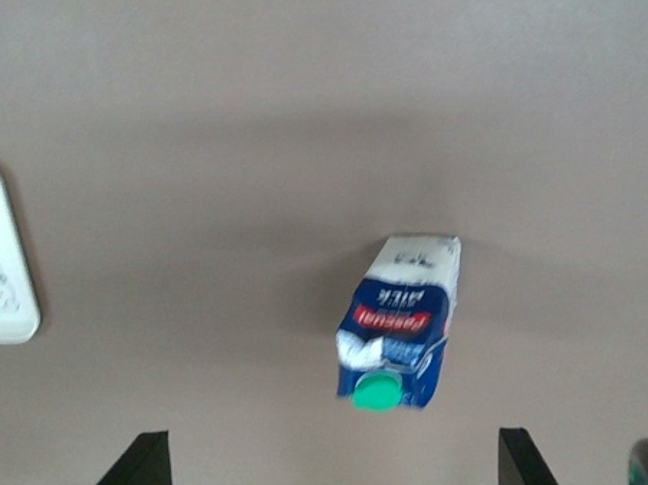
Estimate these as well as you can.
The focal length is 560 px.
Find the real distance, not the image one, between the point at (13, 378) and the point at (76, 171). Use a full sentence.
The point at (13, 378) and the point at (76, 171) are 29.5 cm apart.
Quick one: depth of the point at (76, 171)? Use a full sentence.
The picture puts the point at (76, 171) at a depth of 60.8 cm.
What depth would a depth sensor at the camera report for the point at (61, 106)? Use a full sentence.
Seen from the camera, the point at (61, 106) lies at a depth of 58.7 cm.
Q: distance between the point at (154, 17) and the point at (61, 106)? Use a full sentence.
As the crow flies, the point at (154, 17) to the point at (61, 106) is 13.9 cm.
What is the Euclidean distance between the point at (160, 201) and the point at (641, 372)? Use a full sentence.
The distance from the point at (160, 201) to the point at (641, 372) is 53.8 cm.
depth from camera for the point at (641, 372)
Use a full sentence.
From the viewpoint of this photo, the point at (641, 372) is 55.7 cm away.
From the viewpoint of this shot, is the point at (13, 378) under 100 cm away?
Yes
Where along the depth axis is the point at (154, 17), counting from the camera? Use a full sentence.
In camera coordinates, the point at (154, 17) has a depth of 53.9 cm.
